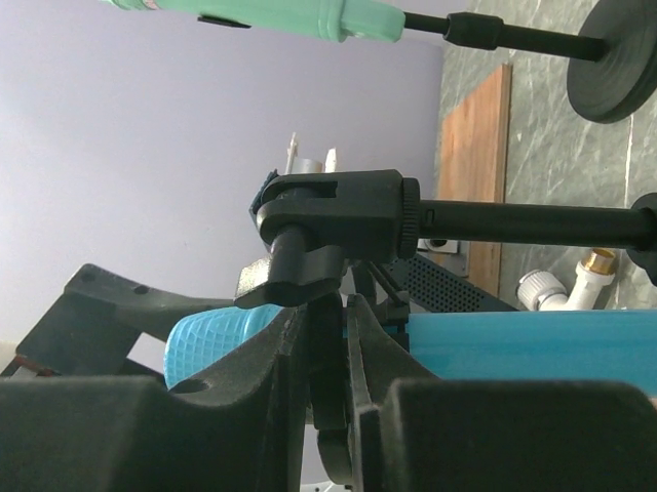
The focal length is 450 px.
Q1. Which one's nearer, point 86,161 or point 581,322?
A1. Point 581,322.

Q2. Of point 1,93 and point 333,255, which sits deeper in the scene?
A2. Point 1,93.

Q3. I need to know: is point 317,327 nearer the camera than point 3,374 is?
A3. Yep.

